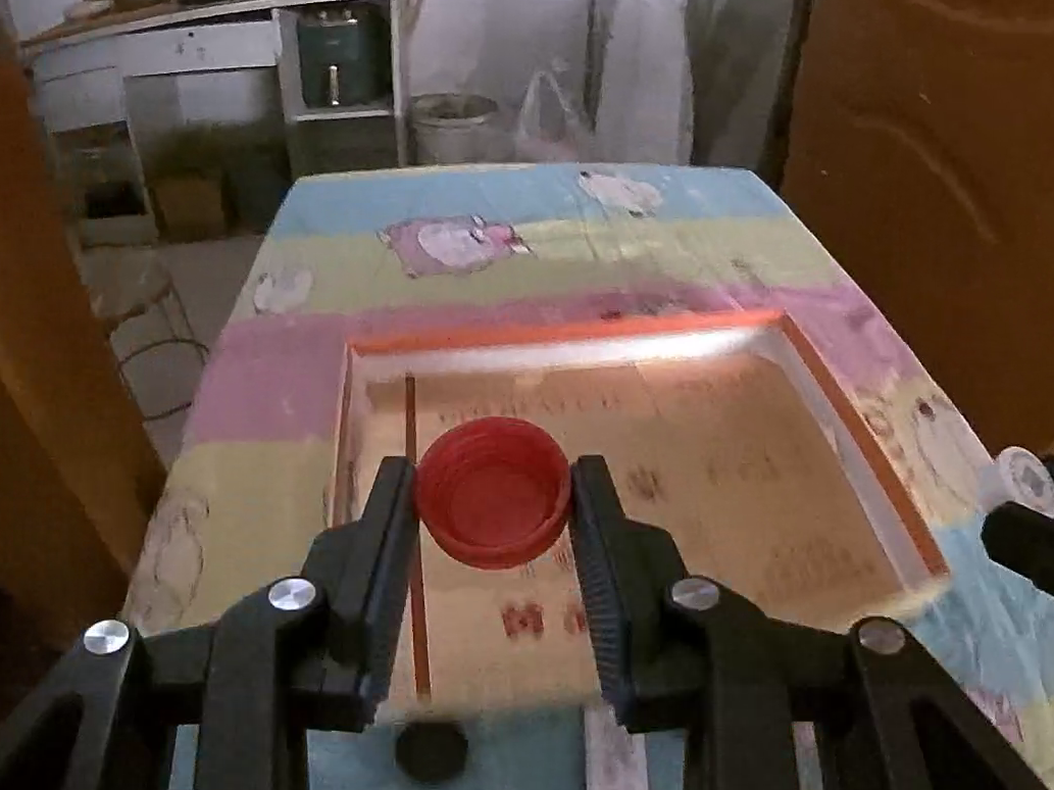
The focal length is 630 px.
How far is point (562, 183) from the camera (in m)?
0.65
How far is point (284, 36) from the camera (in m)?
1.51
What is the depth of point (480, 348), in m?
0.40
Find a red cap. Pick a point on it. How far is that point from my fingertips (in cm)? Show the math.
Where the fingertips would meet: at (496, 475), depth ≈ 13.1 cm
Red cap: at (494, 495), depth ≈ 11.6 cm
Forward = object depth − fingertip depth = 11.6 − 13.1 = -1.5 cm
Right of the fingertips ≈ 0.0 cm
Down from the fingertips ≈ 0.0 cm
Distance = √(forward² + right² + down²) = √((-1.5)² + 0.0² + 0.0²) = 1.5 cm
